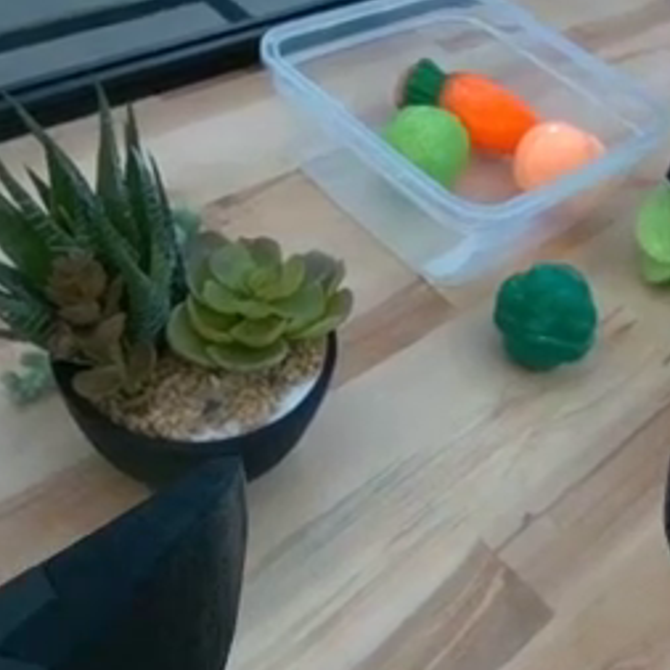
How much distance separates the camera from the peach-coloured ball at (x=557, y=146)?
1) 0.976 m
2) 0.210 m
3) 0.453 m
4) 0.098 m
3
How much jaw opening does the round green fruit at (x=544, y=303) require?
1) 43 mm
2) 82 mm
1
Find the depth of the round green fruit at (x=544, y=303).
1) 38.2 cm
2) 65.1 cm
1
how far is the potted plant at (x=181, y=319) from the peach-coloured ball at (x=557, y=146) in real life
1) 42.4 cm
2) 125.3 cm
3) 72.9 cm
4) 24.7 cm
4
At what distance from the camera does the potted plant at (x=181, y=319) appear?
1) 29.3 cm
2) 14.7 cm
1
